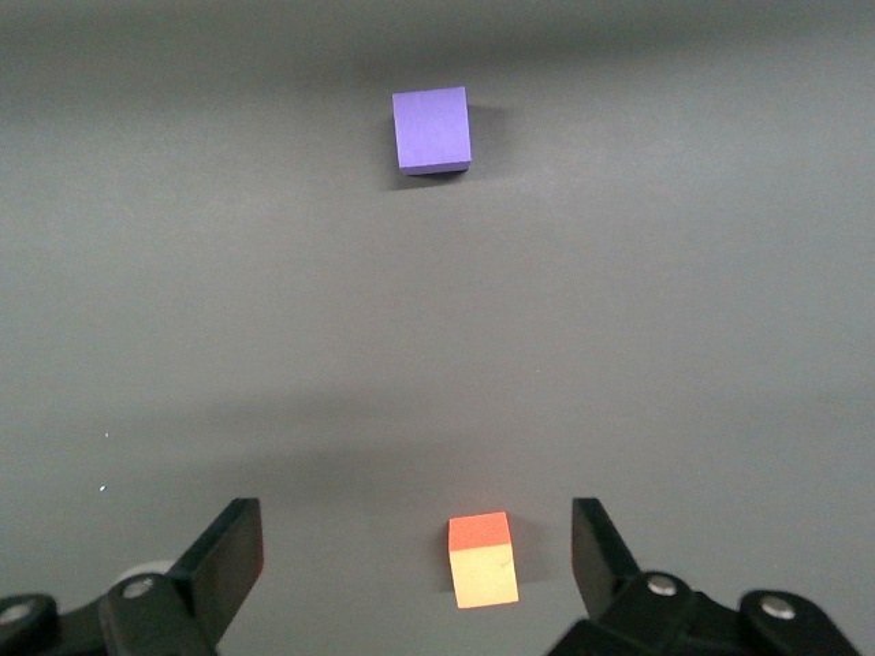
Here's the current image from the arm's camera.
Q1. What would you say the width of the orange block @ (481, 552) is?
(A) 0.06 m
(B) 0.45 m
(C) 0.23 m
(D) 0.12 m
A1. A

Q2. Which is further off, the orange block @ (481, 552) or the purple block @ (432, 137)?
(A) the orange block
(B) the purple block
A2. A

